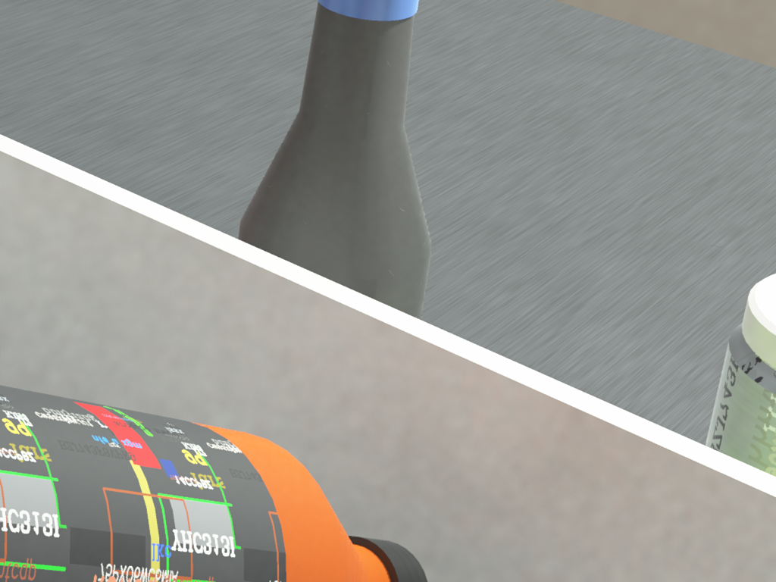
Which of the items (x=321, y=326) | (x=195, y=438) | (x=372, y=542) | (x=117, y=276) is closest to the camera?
(x=195, y=438)

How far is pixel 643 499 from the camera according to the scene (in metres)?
0.53

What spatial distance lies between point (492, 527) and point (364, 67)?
15.3 centimetres

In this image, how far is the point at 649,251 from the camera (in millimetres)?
1041

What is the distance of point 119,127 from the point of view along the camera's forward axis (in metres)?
1.09

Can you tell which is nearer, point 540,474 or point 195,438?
point 195,438

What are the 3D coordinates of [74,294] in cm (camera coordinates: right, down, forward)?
(-8.9, 0.1, 62.8)

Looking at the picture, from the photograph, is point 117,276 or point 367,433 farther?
point 117,276

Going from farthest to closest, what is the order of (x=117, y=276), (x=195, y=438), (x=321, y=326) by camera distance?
(x=117, y=276) → (x=321, y=326) → (x=195, y=438)

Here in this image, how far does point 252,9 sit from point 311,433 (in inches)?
28.14

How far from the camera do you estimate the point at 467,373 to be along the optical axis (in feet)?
1.81

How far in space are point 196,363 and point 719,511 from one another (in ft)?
0.53

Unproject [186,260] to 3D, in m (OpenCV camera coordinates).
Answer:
(-0.055, -0.008, 0.598)

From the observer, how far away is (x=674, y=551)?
53.1cm

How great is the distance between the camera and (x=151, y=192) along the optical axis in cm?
102.7

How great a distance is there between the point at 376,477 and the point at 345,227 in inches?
3.96

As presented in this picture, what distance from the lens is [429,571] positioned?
0.58m

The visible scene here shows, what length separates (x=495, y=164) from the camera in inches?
43.80

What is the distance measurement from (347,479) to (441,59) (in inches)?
26.70

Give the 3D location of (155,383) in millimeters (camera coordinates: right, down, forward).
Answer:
(-65, 26, 619)

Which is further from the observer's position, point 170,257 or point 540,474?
point 170,257

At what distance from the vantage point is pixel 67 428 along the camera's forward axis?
1.338 feet

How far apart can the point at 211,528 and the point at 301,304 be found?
0.16 meters
